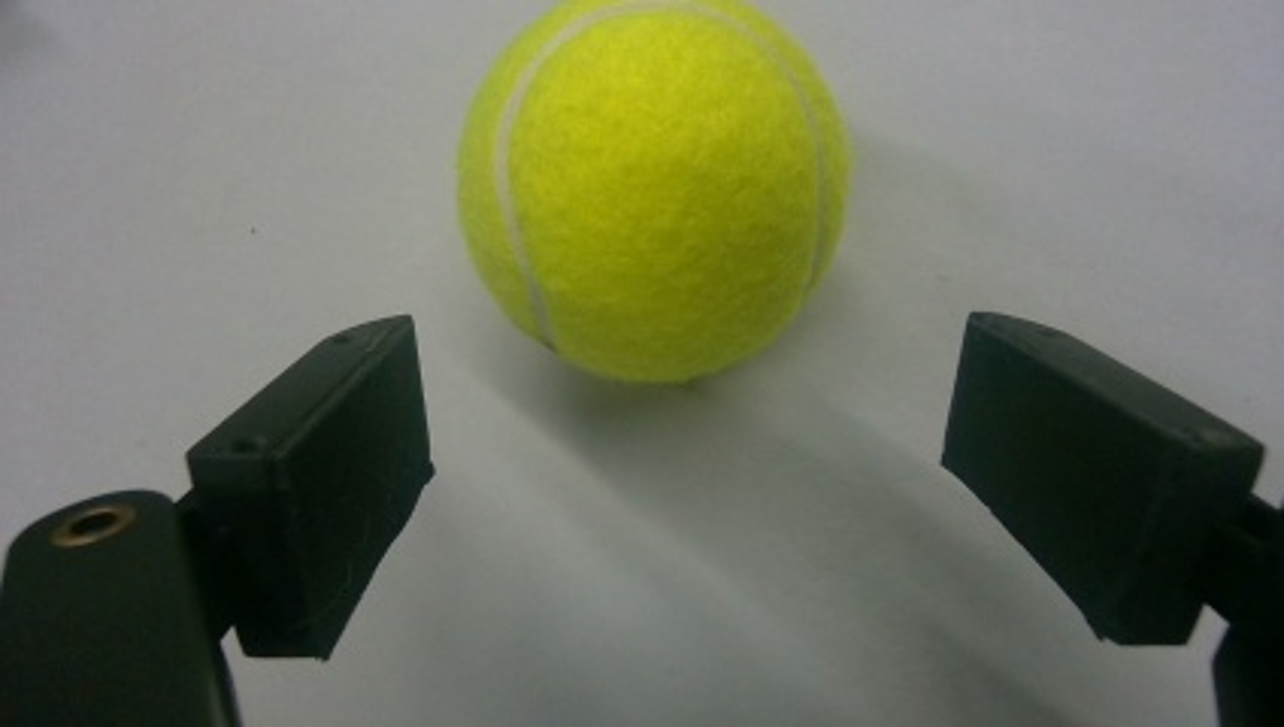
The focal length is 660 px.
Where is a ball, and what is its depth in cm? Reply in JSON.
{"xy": [652, 186], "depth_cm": 8.3}
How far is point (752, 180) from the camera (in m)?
0.085
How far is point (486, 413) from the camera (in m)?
0.140
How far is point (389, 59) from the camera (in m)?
0.197
